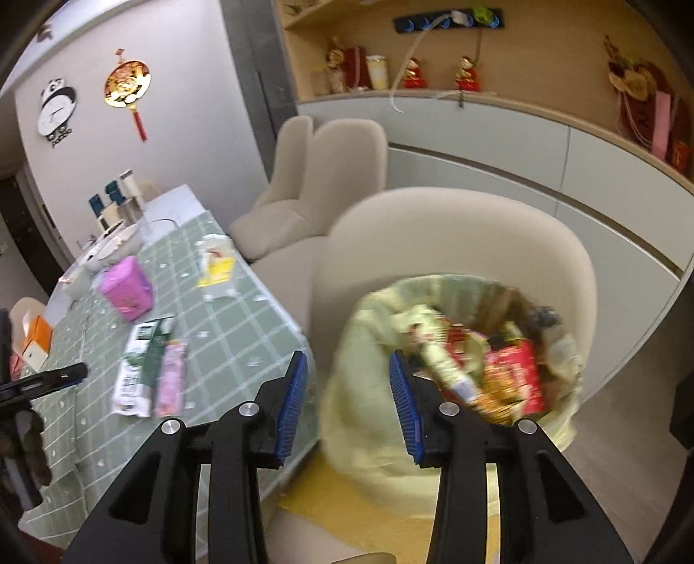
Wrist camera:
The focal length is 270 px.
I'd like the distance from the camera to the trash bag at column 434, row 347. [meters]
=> 0.220 m or so.
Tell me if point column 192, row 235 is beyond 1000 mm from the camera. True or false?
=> False.
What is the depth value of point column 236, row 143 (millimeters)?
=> The depth is 1794 mm.
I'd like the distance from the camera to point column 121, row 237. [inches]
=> About 24.4 in.
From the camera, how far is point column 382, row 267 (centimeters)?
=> Roughly 31.7 cm.
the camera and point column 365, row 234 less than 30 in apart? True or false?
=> True.
